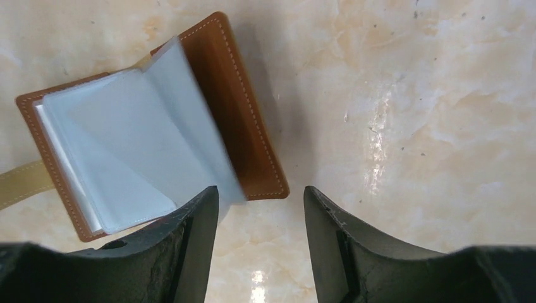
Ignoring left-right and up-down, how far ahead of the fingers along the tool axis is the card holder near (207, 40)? 5.5 cm
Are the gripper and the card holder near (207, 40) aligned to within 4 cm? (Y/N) N
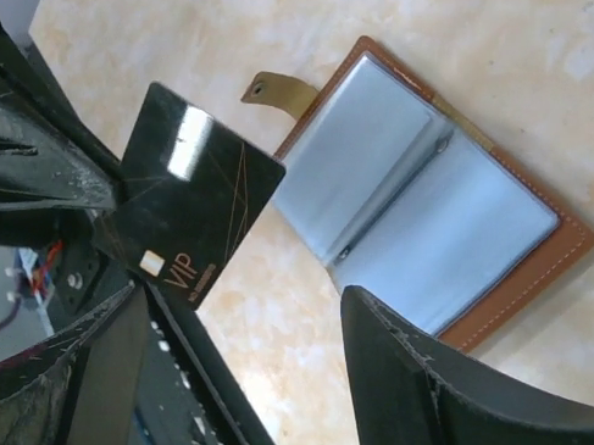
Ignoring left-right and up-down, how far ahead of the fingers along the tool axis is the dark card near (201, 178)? 4.8 cm
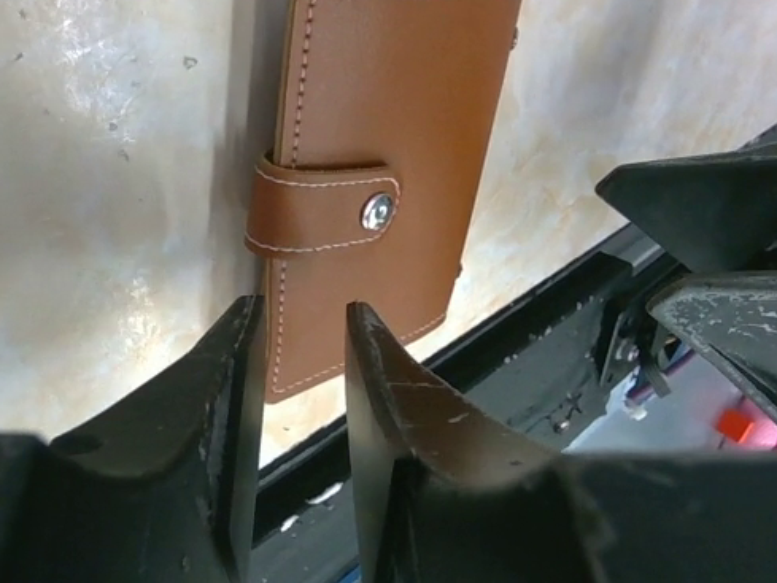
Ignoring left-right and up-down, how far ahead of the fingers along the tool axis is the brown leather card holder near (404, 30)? 5.0 cm
